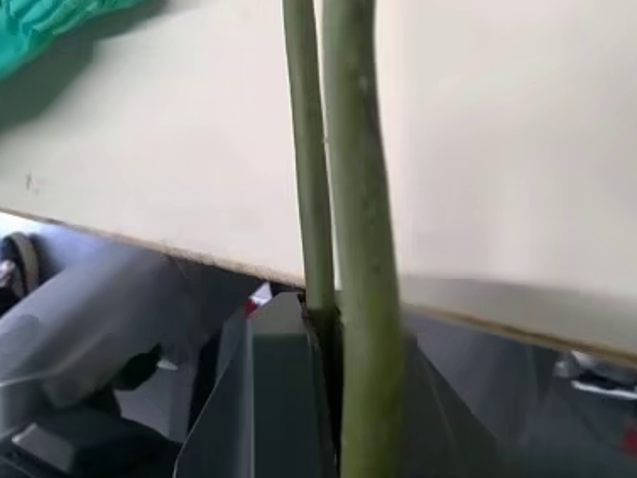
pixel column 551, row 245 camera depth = 112 mm.
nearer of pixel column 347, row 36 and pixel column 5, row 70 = Pixel column 347, row 36.
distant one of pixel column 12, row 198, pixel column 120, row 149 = Pixel column 12, row 198.
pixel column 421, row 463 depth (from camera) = 63 mm.
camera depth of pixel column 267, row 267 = 141 mm.
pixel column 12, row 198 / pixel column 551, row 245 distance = 154 mm.
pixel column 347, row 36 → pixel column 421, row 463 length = 40 mm.
